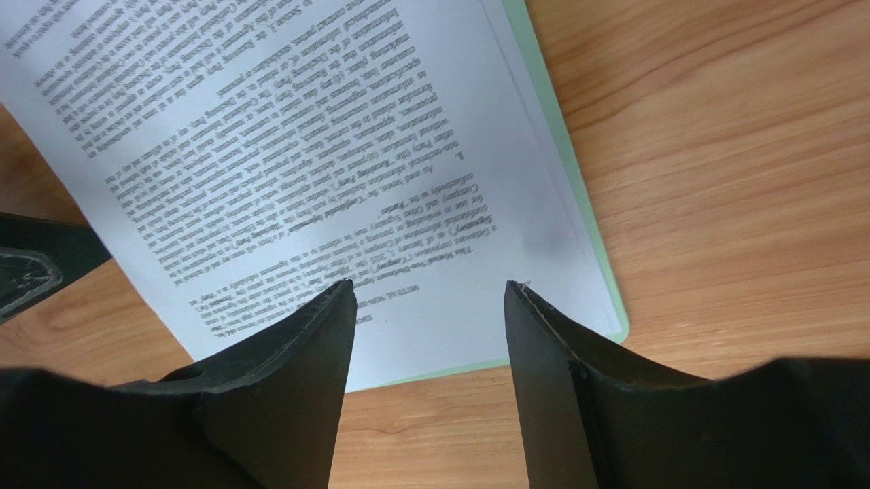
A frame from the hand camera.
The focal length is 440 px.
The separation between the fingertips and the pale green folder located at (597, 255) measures 6.5 cm.
